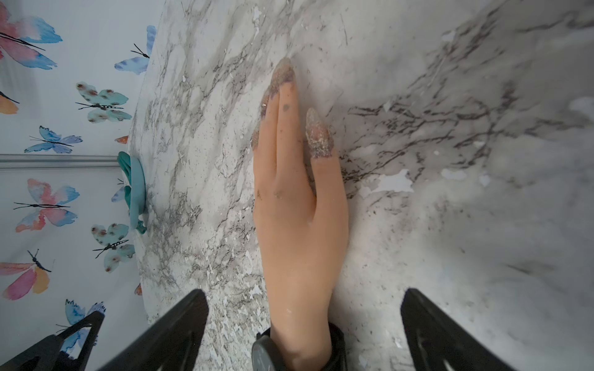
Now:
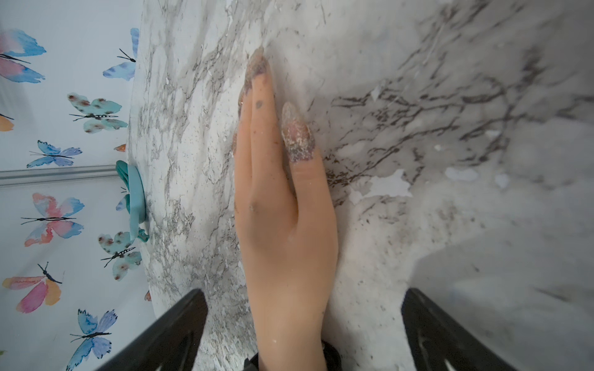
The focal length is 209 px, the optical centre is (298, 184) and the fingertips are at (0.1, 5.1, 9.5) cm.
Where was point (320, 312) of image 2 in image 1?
[329, 290]
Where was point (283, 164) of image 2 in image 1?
[304, 160]
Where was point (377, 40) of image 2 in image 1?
[391, 63]
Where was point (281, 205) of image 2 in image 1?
[302, 195]
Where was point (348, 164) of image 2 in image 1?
[360, 164]
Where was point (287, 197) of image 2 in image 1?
[307, 188]
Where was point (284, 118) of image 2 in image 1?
[308, 120]
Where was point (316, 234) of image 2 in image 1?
[332, 220]
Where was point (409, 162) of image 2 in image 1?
[412, 163]
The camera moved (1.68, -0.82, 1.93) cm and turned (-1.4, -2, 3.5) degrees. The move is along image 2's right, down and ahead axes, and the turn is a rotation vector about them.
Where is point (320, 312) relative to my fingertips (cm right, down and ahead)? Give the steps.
In image 1: (329, 290)
Lens distortion: small
Without the rotation = (329, 290) rotated by (1.4, 2, -3.5) degrees = (342, 282)
Shift in y = 282 - 312 = -30 px
Pixels from centre = 282 - 184 = 98 px
Depth = (focal length · move down - pixels from centre · move ahead) / shift = (209 · (-0.82) - 98 · 1.93) / (-30) = (-171.38 - 189.14) / (-30) = -360.52 / (-30) = 12.0 cm
Right of the camera ≈ 1.3 cm
Down from the camera ≈ 6.9 cm
Offset = (right, down, depth) - fingertips = (1.3, 6.9, 12.0) - (0.1, 5.1, 9.5) = (1.2, 1.8, 2.5) cm
Would closing now pinch that exact spot? no
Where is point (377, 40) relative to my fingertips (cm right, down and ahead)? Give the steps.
In image 1: (391, 63)
Lens distortion: small
Without the rotation = (391, 63) rotated by (1.4, 2, -3.5) degrees = (393, 48)
Shift in x = 393 - 377 = 16 px
Pixels from centre = 393 - 298 = 95 px
Depth = (focal length · move right - pixels from centre · move ahead) / shift = (209 · 1.68 - 95 · 1.93) / 16 = (351.12 - 183.35) / 16 = 167.77 / 16 = 10.5 cm
Right of the camera ≈ 4.0 cm
Down from the camera ≈ -6.8 cm
Offset = (right, down, depth) - fingertips = (4.0, -6.8, 10.5) - (0.1, 5.1, 9.5) = (3.9, -11.9, 1.0) cm
Would closing now pinch that exact spot? no
